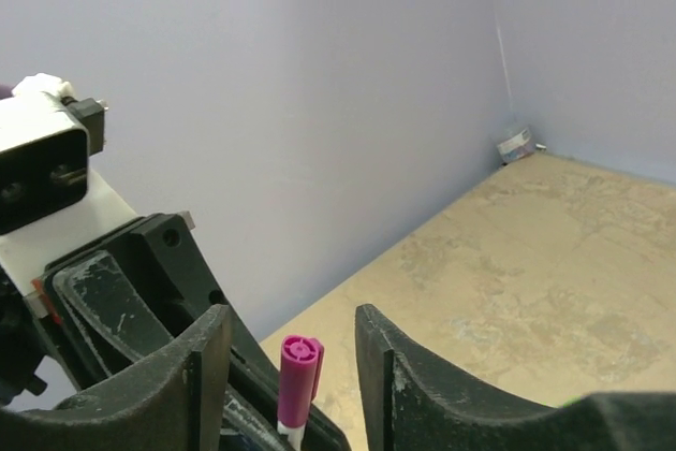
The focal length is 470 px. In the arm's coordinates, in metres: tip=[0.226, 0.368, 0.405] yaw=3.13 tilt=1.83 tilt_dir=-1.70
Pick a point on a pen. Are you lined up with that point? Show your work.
Pen: at (303, 349)
Going straight down, the gripper lands: below the picture
Offset right in the picture ≈ 0.002 m
Offset up in the picture ≈ -0.013 m, after correcting for the viewing angle (in raw pixels, the point is above the landing spot)
Picture right, in the arm's axes = (cos(yaw), sin(yaw)) = (cos(3.13), sin(3.13)) = (-1.000, 0.012)
Picture up, in the arm's axes = (-sin(yaw), cos(yaw)) = (-0.012, -1.000)
Move = offset right × picture right + offset up × picture up = 0.002 × (-1.000, 0.012) + (-0.013) × (-0.012, -1.000) = (-0.002, 0.013) m
Goal = tip + move = (0.226, 0.368) + (-0.002, 0.013) = (0.224, 0.381) m
Length of the move = √((-0.002)² + 0.013²) = 0.013 m
Lined up (within 0.02 m)? 0.013 < 0.02, so yes
